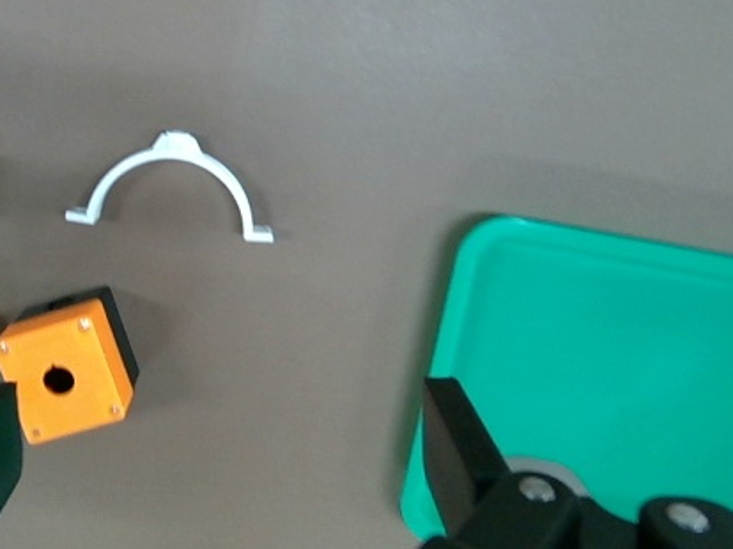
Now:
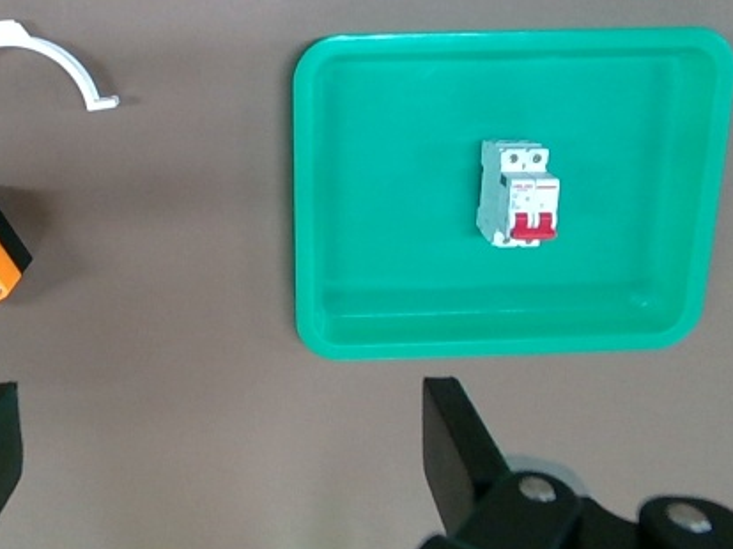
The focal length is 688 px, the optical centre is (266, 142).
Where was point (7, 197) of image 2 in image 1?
[130, 305]
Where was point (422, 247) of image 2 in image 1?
[538, 439]
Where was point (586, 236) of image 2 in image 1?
[706, 462]
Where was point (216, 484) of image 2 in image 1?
out of view
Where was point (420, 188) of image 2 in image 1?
[549, 379]
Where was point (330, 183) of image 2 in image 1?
[461, 356]
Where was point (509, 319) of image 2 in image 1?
hidden
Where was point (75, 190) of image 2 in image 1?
[203, 312]
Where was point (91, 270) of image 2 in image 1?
[197, 396]
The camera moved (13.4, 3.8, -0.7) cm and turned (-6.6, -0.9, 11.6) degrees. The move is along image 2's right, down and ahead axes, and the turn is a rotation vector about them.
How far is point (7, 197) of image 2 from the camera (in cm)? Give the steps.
In image 1: (130, 305)
Lens distortion: small
With the camera's turn undone = (130, 305) rotated by (6.6, 0.9, -11.6) degrees = (171, 246)
Parallax in x = 171 − 7 = 164 px
Pixels from centre = 171 − 266 = -95 px
Depth = (focal length × move right − pixels from centre × move ahead) ÷ parallax = (688 × 13.4 − (-95) × (-0.7)) ÷ 164 = (9219.2 − 66.5) ÷ 164 = 9152.7 ÷ 164 = 55.8 cm
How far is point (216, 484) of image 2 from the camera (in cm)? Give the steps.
In image 1: out of view, so can't triangulate
Depth ≈ 61.8 cm
